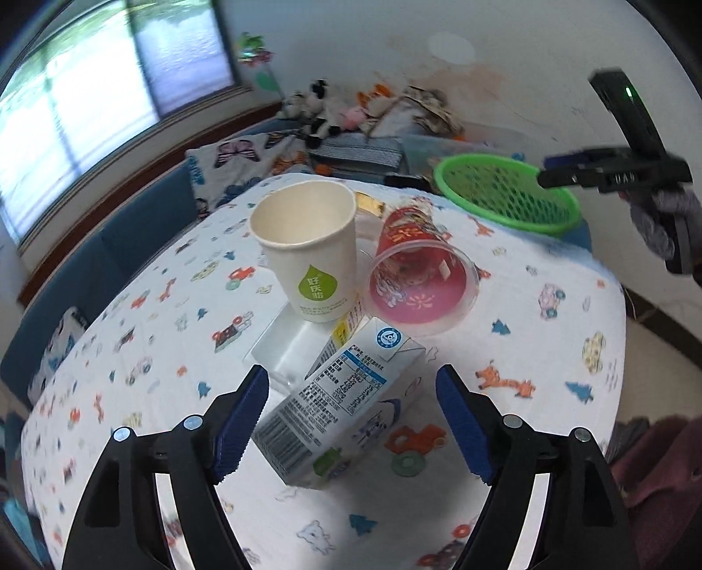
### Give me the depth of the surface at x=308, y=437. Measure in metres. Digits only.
0.123

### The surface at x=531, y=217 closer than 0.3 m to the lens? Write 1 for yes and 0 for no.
0

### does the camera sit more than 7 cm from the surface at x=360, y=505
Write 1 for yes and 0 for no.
1

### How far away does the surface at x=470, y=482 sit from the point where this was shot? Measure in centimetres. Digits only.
13.7

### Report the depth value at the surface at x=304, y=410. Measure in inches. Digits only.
5.3

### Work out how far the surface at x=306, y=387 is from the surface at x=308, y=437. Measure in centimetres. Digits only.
2.9

